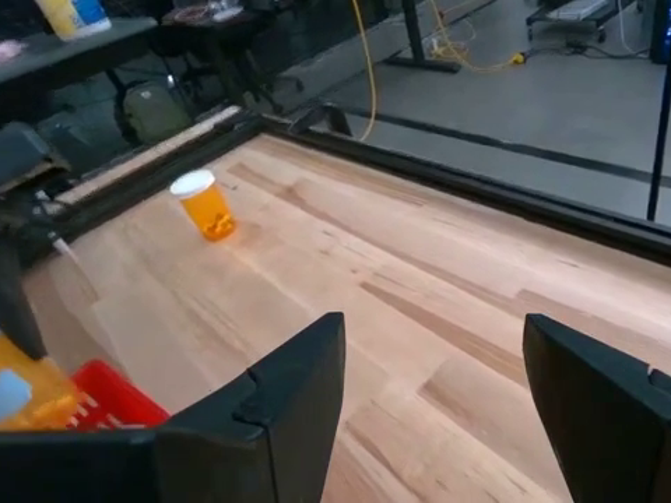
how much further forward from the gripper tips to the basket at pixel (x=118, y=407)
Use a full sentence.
Along the tool axis, the basket at pixel (x=118, y=407) sits beyond the tool tip by 14.4 cm.
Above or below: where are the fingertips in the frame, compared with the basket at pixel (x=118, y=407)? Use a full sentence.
The fingertips appear above the basket at pixel (x=118, y=407) in the frame.
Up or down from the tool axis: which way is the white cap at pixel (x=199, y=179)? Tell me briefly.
You'd move down.
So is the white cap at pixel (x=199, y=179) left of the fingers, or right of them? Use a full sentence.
Compared with the jaws, the white cap at pixel (x=199, y=179) is off to the left.
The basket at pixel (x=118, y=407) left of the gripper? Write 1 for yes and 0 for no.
1
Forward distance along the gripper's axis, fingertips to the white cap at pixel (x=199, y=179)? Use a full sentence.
The forward offset of the white cap at pixel (x=199, y=179) from the gripper's fingertips along the gripper's axis is 37.5 cm.
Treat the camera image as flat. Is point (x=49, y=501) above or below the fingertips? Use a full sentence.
In the camera image, point (x=49, y=501) is below the fingertips.
